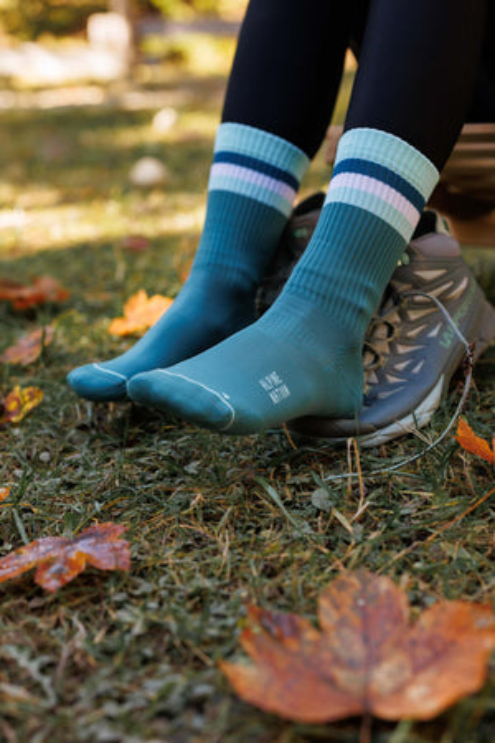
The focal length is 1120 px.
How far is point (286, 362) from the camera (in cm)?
90.4
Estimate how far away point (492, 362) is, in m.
1.111
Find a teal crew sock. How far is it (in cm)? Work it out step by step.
Location: (311, 304)
Opposite edges: (218, 430), (423, 156)
Size in pixels = √((423 − 218)² + (430 − 156)²) = 342 px
Physical size ≈ 28.0 cm
Depth = focal length × physical size ÷ size in pixels = 1120 × 28.0 ÷ 342 = 91.7 cm
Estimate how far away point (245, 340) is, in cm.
91.5
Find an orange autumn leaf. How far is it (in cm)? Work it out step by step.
Location: (139, 314)
Opposite edges: (109, 332), (169, 298)
Size in pixels = √((169 − 109)² + (332 − 298)²) = 69 px
Physical size ≈ 7.5 cm
Depth = focal length × physical size ÷ size in pixels = 1120 × 7.5 ÷ 69 = 121.7 cm
